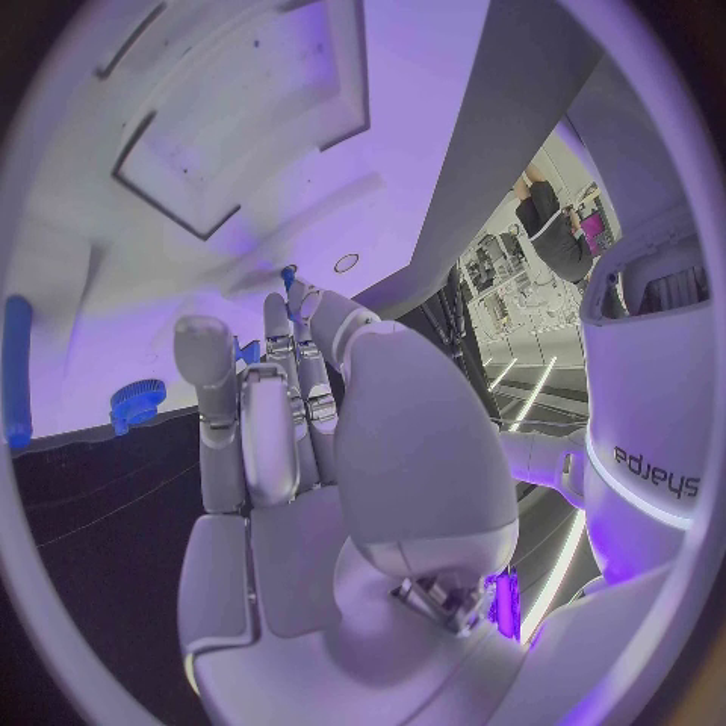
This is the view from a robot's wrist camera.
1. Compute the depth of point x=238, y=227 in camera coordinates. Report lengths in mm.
73 mm or so.
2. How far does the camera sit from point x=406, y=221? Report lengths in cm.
It's 14.6 cm away.
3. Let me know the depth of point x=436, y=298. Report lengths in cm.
Close to 68.0 cm.
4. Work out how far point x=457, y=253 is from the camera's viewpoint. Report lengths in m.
It's 0.303 m away.
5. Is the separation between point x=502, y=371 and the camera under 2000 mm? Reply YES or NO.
NO
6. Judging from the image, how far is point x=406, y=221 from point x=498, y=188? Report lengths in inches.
The distance is about 4.9 in.
